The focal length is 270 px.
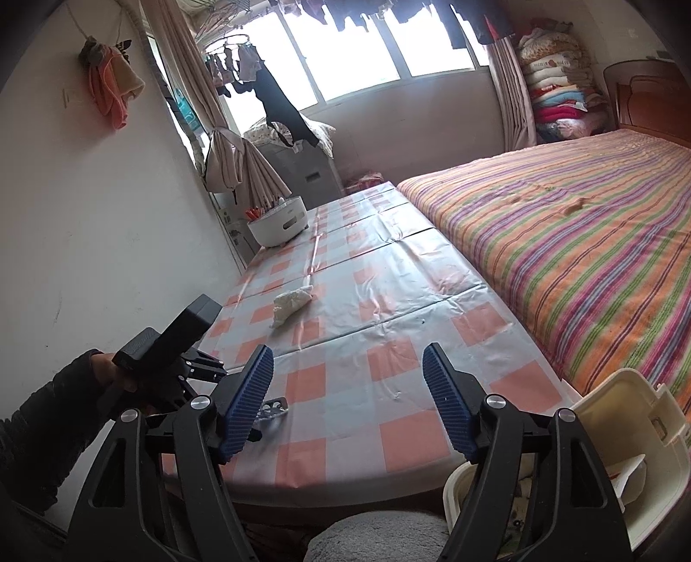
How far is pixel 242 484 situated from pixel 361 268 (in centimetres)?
42.1

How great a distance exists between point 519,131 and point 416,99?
38.59 inches

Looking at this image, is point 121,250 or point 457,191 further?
point 457,191

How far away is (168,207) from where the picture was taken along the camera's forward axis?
2.459 ft

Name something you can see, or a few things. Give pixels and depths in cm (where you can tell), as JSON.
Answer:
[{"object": "tabletop", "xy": [388, 302], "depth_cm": 39.3}, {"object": "tissue", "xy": [293, 302], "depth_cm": 45.6}, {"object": "striped bed", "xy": [583, 241]}, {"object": "white tub", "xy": [278, 225], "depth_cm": 83.9}, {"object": "bin", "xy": [622, 431]}, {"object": "blister pack", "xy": [273, 407], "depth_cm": 28.6}]

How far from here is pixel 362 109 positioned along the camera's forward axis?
184.3 centimetres

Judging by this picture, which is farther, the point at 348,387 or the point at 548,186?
the point at 548,186

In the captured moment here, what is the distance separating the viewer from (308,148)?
143.6 centimetres

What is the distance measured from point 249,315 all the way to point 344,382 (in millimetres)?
320

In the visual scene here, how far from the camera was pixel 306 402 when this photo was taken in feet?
0.937

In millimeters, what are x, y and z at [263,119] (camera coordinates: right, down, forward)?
(-550, -1073, 1443)

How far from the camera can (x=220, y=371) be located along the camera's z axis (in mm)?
296

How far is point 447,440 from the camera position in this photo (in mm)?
187

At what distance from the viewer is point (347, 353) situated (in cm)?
33.3

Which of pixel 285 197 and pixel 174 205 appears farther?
pixel 285 197

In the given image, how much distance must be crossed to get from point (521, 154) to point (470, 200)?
0.547 m

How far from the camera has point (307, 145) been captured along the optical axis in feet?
4.666

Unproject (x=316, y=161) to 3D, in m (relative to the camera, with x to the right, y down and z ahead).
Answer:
(-0.184, -0.741, 1.495)
